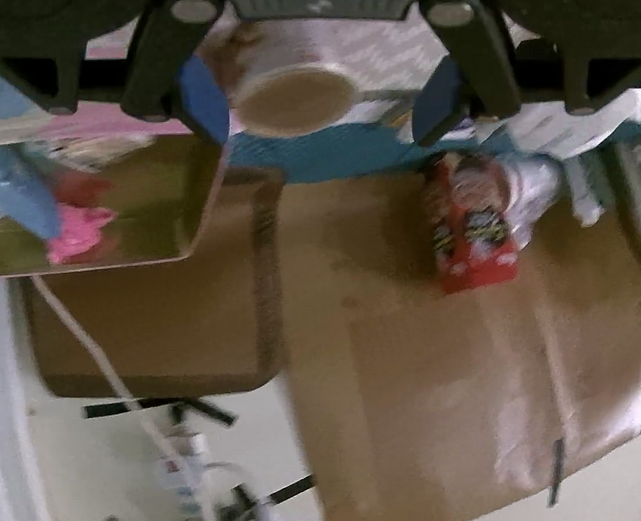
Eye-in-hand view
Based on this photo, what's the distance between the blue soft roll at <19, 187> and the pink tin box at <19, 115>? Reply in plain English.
The distance of the blue soft roll at <19, 187> from the pink tin box at <19, 115> is about 126 mm.
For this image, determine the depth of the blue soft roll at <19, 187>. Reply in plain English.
The range from the camera to the blue soft roll at <19, 187> is 301 mm.
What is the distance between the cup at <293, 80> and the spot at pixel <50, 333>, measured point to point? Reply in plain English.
The direct distance between the cup at <293, 80> and the spot at pixel <50, 333> works out to 480 mm.
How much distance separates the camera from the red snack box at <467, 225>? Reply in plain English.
In camera coordinates, the red snack box at <467, 225> has a depth of 528 mm.
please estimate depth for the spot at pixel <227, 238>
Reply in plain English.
The range from the camera to the spot at pixel <227, 238> is 575 mm.
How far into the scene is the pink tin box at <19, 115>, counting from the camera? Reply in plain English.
The pink tin box at <19, 115> appears at a camera distance of 203 mm.
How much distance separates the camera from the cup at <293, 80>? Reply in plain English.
In this image, the depth of the cup at <293, 80> is roughly 241 mm.
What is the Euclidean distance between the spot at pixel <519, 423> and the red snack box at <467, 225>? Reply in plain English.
The distance of the spot at pixel <519, 423> from the red snack box at <467, 225> is about 329 mm.
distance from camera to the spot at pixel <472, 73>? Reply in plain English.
The spot at pixel <472, 73> sits 73 mm from the camera.
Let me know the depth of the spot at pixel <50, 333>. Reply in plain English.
Measured from the camera, the spot at pixel <50, 333> is 501 mm away.
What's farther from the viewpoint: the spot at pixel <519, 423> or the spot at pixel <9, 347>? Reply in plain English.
In terms of distance to the camera, between the spot at pixel <519, 423> and the spot at pixel <9, 347> the larger belongs to the spot at pixel <519, 423>.
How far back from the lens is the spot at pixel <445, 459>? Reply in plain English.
In camera coordinates, the spot at pixel <445, 459> has a depth of 568 mm.
